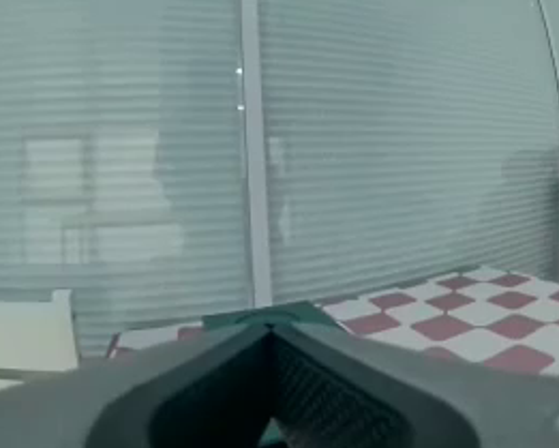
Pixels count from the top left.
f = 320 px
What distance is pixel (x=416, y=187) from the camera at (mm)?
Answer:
669 millimetres
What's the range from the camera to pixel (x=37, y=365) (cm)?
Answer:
37 centimetres
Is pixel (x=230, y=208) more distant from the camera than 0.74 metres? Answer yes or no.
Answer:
no
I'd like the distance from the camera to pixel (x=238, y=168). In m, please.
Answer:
0.55 metres
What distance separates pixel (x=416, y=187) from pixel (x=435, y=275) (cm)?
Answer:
20 centimetres
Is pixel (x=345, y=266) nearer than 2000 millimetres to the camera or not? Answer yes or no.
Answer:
yes
